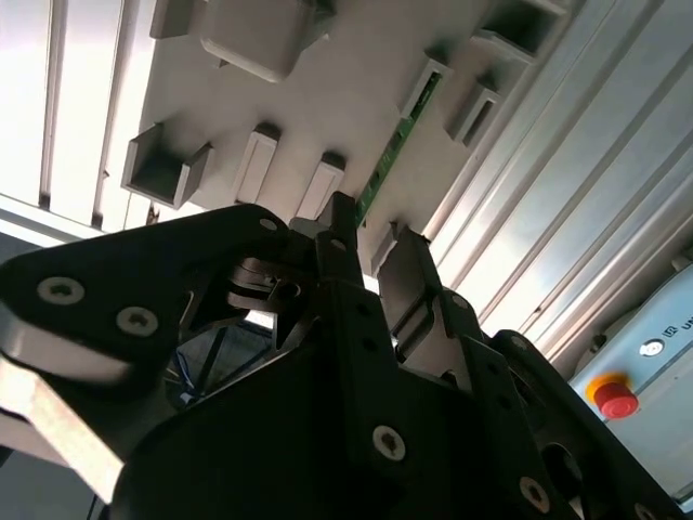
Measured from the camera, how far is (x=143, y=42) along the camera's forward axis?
264 millimetres

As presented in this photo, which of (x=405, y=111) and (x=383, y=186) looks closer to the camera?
(x=405, y=111)

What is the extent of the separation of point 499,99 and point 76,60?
264mm

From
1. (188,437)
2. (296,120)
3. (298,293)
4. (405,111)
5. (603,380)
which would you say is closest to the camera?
(188,437)

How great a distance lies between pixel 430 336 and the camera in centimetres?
11.7

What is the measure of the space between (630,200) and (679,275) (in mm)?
62

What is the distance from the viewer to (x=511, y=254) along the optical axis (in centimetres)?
33.2

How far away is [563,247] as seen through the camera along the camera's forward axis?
327mm

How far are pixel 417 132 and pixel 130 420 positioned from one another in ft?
0.828

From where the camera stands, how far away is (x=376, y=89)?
0.876ft

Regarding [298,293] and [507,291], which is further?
[507,291]

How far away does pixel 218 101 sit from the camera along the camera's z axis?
0.274 m

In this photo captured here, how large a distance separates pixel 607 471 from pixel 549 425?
0.016m

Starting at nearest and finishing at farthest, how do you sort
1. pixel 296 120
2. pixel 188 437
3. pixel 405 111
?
1. pixel 188 437
2. pixel 405 111
3. pixel 296 120

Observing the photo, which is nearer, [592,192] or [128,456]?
[128,456]

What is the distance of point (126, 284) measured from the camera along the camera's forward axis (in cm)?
7.5

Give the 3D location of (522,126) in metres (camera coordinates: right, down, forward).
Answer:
(0.117, -0.086, 0.281)

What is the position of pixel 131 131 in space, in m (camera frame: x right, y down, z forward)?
(-0.147, -0.086, 0.294)

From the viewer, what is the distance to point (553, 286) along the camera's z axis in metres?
0.347

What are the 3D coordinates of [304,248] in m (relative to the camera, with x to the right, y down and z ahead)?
(-0.011, -0.002, 0.117)

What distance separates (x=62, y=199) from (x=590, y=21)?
37.9 centimetres

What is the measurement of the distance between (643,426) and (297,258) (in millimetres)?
417

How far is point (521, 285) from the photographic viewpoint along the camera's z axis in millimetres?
347
